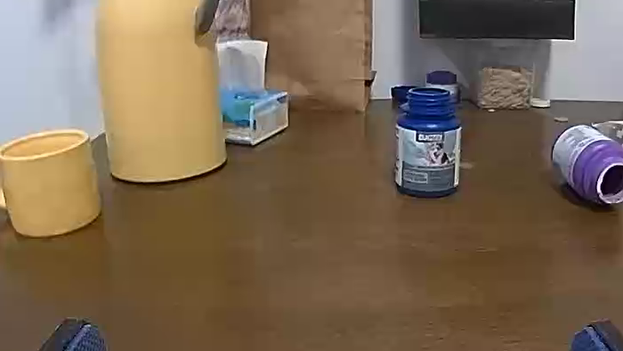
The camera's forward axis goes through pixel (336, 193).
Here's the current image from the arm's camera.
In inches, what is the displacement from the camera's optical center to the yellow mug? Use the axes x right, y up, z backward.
(-10.0, -0.5, -17.1)

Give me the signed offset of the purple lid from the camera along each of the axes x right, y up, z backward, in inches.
(9.7, 0.2, -18.2)

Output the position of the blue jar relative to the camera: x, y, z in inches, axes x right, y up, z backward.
(3.4, 0.7, -20.0)

